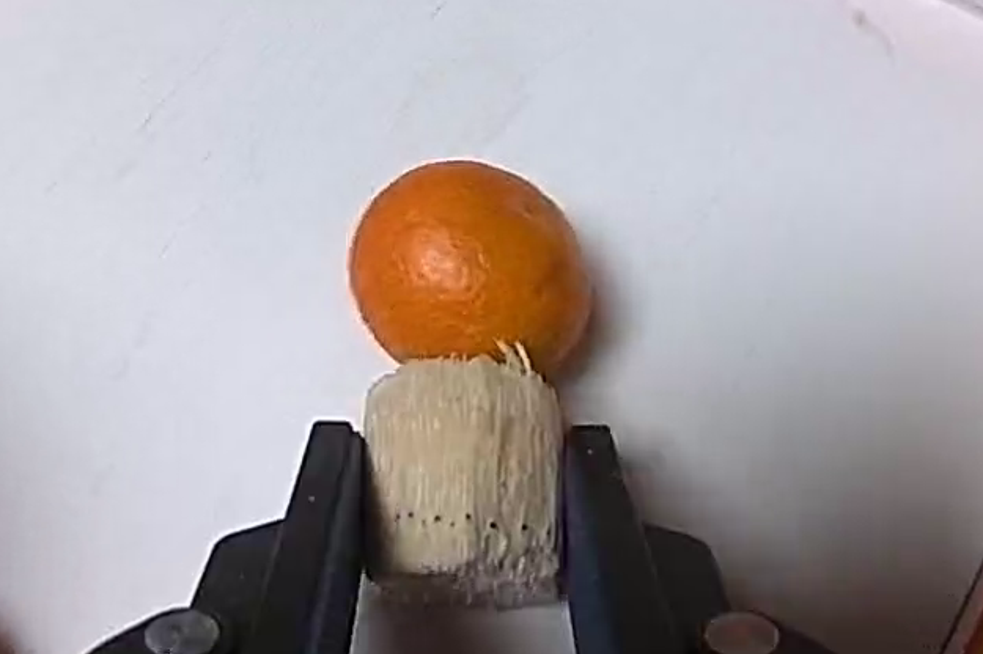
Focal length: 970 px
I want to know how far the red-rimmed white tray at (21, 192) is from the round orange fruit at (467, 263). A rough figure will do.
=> Approximately 10 cm.
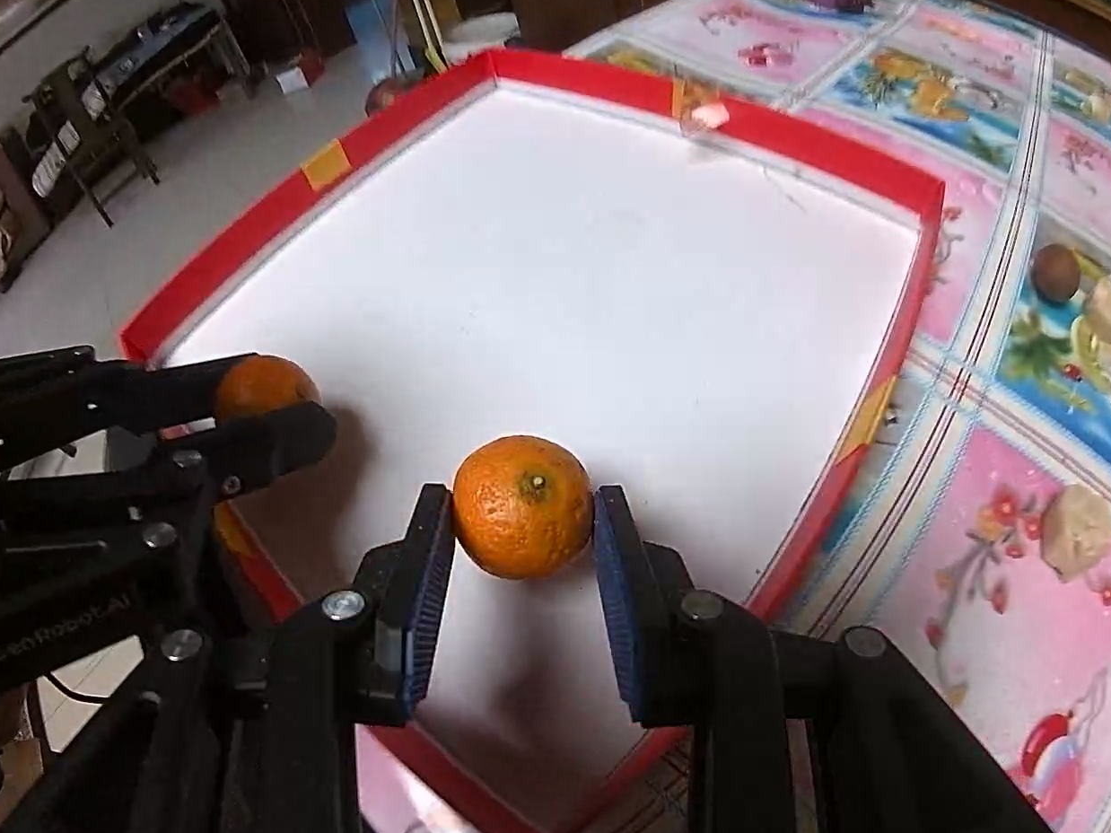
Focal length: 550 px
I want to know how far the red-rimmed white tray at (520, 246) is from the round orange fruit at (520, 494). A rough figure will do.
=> Approximately 13 cm.
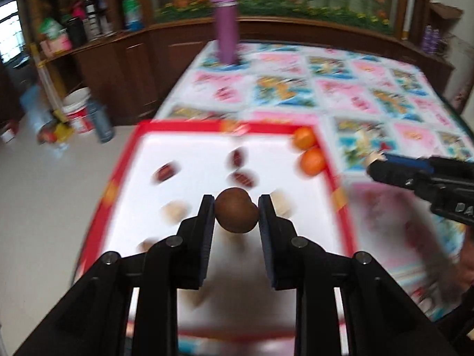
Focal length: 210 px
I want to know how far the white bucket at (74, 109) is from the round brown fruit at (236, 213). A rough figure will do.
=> Approximately 179 cm.
